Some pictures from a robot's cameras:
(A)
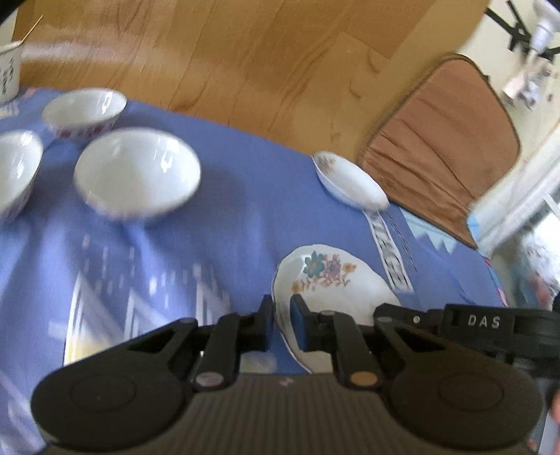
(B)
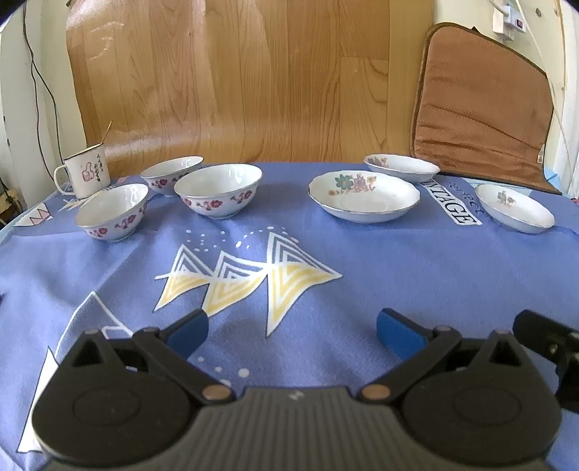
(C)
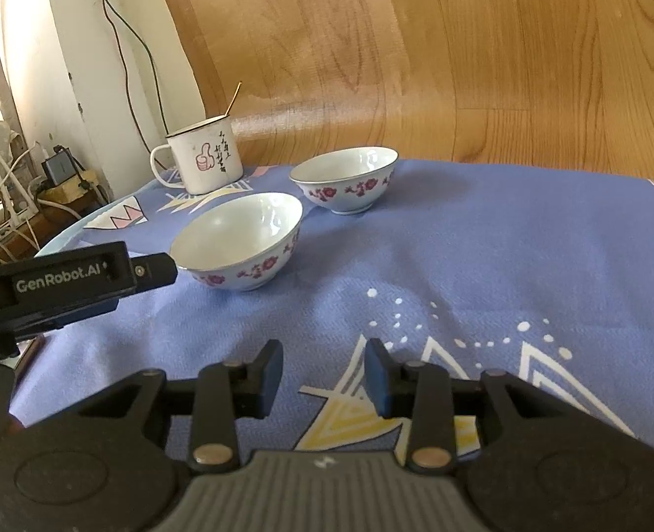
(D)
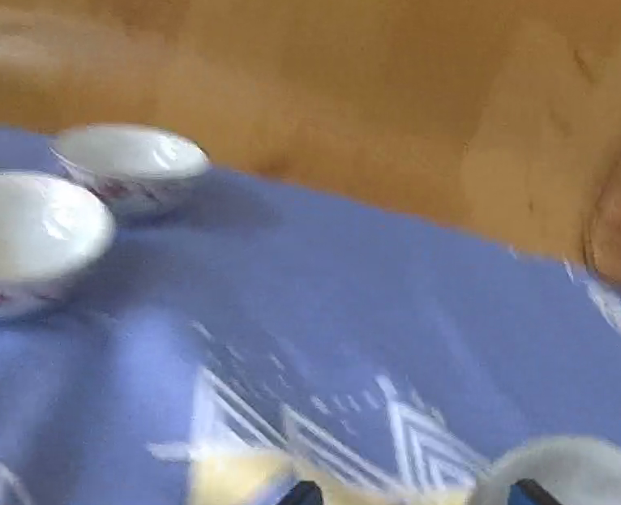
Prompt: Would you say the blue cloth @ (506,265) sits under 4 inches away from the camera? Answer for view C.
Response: No

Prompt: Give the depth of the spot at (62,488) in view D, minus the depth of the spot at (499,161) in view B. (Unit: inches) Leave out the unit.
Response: -9.8

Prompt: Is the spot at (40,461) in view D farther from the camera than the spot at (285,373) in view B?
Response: Yes

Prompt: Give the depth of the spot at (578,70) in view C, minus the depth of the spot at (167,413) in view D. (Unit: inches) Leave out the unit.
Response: 2.8

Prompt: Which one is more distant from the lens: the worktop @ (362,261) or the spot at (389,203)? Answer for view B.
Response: spot at (389,203)

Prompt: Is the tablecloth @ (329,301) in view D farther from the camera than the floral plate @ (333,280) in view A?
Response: Yes

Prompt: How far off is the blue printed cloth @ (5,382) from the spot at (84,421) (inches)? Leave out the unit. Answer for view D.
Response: 1.5

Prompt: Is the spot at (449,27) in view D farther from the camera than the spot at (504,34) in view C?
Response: Yes

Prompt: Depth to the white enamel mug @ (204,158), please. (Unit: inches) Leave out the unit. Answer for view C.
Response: 16.8

